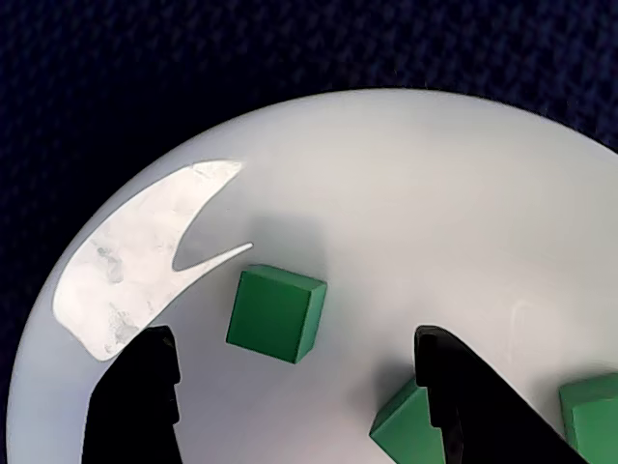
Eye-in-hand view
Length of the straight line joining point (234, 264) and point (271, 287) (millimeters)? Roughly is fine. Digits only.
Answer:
22
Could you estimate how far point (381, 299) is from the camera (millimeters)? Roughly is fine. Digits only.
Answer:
154
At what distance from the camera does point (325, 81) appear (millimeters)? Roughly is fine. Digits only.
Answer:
152
